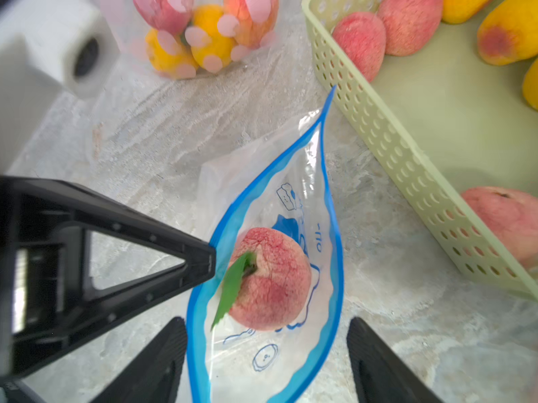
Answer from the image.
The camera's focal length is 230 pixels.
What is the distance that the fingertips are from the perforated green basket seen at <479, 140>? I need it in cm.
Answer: Estimated at 28cm.
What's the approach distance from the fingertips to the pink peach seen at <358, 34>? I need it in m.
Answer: About 0.20m along the axis.
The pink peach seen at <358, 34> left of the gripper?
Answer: no
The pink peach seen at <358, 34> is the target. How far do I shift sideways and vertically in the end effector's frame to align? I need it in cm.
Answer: Move 9cm to the right and 13cm up.
